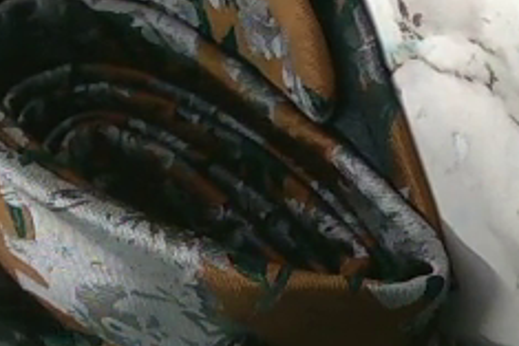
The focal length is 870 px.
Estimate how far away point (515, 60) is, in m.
0.120
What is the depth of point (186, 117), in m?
0.163
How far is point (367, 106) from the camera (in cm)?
14.8
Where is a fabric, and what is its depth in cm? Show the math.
Position in the image: (182, 155)
Edge pixels: (9, 271), (409, 130)
Size in the image = sqrt((409 - 9)**2 + (271 - 130)**2) = 424 px
True size ~ 7.5 cm
Distance = focal length * true size / size in the image = 870 * 7.5 / 424 = 15.4 cm
